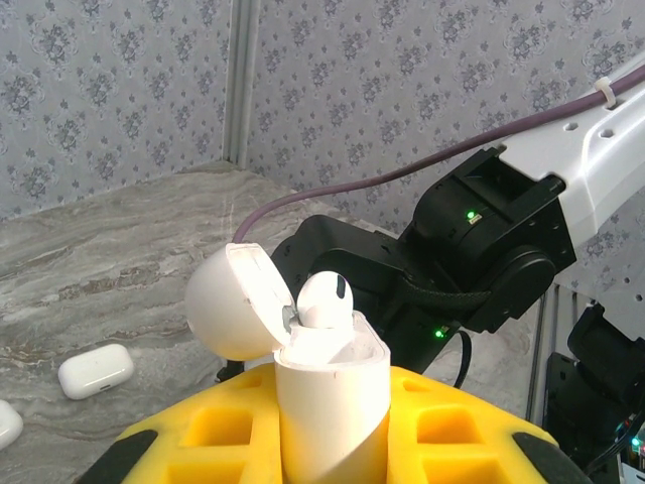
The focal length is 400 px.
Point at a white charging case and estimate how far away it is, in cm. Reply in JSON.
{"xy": [93, 372], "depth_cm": 35.8}
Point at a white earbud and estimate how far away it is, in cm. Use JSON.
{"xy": [326, 299], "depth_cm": 7.6}
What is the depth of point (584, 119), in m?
0.215
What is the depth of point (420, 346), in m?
0.238
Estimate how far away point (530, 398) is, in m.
0.465
